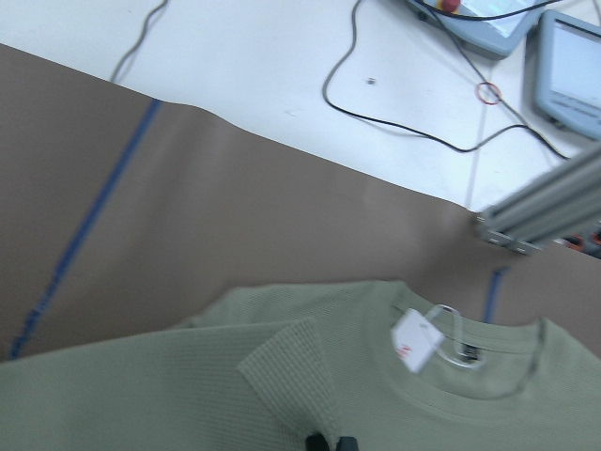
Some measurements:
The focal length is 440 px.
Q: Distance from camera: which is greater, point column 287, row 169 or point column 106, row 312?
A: Point column 287, row 169 is farther.
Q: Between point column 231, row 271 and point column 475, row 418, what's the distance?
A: Straight line: 25.5 centimetres.
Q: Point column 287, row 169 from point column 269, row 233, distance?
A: Somewhere around 7.1 centimetres.
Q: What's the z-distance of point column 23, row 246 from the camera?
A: 37.3 centimetres.
